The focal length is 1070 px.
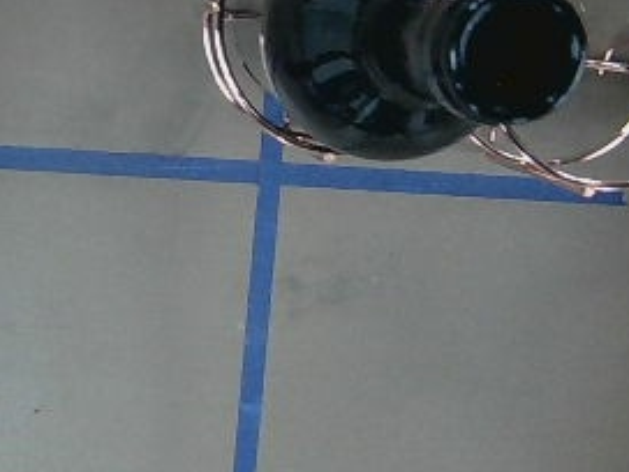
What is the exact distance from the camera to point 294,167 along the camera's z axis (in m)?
0.455

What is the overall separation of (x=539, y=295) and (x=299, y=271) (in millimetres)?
106

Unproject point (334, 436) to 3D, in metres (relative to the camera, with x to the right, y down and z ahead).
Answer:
(0.008, 0.087, 0.478)

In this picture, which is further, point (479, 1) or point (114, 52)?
point (114, 52)

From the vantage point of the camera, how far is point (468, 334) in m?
0.479

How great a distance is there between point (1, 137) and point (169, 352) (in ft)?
0.384

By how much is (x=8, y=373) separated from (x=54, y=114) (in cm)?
11.4

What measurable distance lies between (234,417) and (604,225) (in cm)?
18.0

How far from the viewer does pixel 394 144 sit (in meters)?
0.293

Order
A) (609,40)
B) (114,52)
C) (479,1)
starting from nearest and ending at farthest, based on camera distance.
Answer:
(479,1) < (114,52) < (609,40)

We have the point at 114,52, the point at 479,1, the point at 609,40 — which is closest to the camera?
the point at 479,1

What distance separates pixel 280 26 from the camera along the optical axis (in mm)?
290

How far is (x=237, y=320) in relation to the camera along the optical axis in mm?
463

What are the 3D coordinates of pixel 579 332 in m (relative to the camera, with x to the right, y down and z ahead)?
(0.114, 0.041, 0.486)

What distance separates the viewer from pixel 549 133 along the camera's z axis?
0.468 metres

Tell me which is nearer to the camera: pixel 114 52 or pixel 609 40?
pixel 114 52

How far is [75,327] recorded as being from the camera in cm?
45.3

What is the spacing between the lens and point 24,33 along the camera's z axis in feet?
1.406

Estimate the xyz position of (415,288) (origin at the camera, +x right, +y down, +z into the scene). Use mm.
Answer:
(43, 22, 472)

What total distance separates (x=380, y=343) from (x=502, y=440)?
7.1 cm

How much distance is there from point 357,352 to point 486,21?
0.957 feet

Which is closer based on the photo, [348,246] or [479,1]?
[479,1]

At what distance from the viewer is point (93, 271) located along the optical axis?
0.450 m
